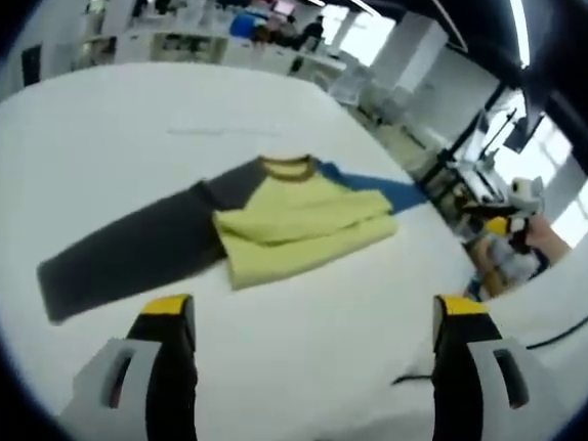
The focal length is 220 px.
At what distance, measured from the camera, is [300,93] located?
0.823 metres

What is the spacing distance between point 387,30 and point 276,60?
3.809 meters

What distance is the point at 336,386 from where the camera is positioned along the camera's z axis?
21.3 cm

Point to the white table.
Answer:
(121,120)

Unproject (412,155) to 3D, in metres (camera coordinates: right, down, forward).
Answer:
(2.127, -1.171, 3.392)

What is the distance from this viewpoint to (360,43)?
13.004 feet

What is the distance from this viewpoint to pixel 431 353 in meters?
0.277

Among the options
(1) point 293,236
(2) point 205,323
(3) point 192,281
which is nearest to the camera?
(2) point 205,323

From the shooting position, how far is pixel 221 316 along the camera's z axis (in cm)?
23.0

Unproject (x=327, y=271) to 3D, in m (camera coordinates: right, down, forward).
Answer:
(0.050, 0.079, 0.325)

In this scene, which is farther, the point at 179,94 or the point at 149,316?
the point at 179,94

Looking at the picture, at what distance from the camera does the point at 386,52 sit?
3.151m

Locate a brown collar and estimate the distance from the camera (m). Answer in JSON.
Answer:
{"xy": [287, 167], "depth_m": 0.448}

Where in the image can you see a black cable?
(577, 325)

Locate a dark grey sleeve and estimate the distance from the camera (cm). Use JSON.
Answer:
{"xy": [130, 247], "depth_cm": 22.6}

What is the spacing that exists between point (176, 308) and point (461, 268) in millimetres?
656

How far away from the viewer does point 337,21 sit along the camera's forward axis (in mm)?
3997

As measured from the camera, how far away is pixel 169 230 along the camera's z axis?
10.47 inches

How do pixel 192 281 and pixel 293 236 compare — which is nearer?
pixel 192 281

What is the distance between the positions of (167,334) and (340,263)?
0.304 meters

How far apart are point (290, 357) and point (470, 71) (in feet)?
17.323
